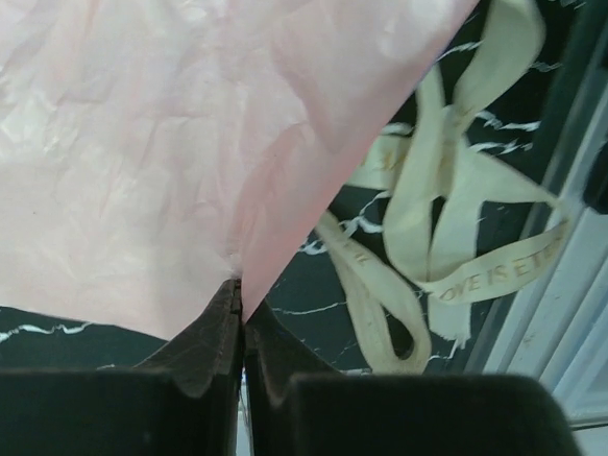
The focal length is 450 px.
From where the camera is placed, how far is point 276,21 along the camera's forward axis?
0.162 metres

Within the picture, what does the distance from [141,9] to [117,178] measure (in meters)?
0.064

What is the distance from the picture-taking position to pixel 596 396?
0.368 meters

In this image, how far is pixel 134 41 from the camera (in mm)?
154

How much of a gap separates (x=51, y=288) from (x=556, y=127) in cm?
24.5

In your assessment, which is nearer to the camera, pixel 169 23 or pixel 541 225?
pixel 169 23

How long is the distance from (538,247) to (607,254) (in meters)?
0.050

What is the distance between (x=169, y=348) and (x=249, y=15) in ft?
0.401

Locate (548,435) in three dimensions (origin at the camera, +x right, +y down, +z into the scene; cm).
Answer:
(1.7, 1.4, 3.3)

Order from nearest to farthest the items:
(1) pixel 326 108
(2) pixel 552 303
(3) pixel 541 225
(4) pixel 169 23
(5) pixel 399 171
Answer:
(4) pixel 169 23 → (1) pixel 326 108 → (5) pixel 399 171 → (3) pixel 541 225 → (2) pixel 552 303

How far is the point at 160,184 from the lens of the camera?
17.7 centimetres

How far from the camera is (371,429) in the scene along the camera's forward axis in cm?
3.1

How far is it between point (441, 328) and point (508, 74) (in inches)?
5.92

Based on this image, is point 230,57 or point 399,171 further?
point 399,171

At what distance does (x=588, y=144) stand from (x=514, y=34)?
7.6 centimetres

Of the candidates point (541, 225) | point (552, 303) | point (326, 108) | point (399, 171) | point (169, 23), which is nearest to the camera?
point (169, 23)

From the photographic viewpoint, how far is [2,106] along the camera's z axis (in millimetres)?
156

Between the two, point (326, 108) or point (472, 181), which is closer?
point (326, 108)

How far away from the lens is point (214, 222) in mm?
182

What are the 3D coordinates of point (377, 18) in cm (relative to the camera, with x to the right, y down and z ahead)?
(2.6, -7.6, 16.8)

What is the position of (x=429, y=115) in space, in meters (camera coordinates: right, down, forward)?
(0.052, -0.048, 0.199)

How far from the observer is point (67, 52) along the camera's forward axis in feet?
0.497

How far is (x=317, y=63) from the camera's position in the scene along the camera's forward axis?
0.169 m
